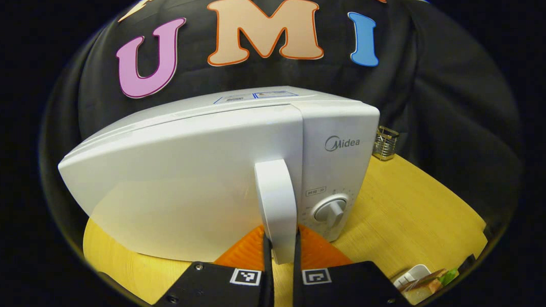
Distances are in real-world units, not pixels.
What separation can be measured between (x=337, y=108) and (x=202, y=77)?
1.420ft

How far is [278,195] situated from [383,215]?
0.920 ft

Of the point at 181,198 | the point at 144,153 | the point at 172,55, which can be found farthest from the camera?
the point at 172,55

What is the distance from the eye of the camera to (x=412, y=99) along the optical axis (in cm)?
51.9

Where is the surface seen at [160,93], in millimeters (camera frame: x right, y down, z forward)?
(-351, -212, 381)

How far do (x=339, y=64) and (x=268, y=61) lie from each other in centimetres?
23.0

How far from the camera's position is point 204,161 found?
3.98 inches

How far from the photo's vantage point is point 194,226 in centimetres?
13.1

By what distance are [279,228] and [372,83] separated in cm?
61.3

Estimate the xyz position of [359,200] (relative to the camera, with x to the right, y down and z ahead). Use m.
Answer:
(0.180, 0.111, 0.292)

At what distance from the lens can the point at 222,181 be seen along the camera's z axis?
11.0cm

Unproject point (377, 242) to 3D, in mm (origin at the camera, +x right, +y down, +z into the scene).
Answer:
(174, 170, 194)

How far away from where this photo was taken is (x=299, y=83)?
445 mm

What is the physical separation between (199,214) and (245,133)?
0.303 ft

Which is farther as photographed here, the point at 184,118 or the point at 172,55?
the point at 172,55

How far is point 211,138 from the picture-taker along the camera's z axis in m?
0.094

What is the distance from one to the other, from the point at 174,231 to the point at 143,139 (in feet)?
0.378

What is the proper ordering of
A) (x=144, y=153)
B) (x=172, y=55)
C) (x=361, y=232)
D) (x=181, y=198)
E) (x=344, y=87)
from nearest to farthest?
1. (x=144, y=153)
2. (x=181, y=198)
3. (x=361, y=232)
4. (x=172, y=55)
5. (x=344, y=87)

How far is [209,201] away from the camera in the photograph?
0.386ft

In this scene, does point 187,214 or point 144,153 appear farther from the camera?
point 187,214

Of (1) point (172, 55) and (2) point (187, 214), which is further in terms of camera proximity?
(1) point (172, 55)

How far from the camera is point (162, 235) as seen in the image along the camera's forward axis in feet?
0.443

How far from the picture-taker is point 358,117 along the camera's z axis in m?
0.105
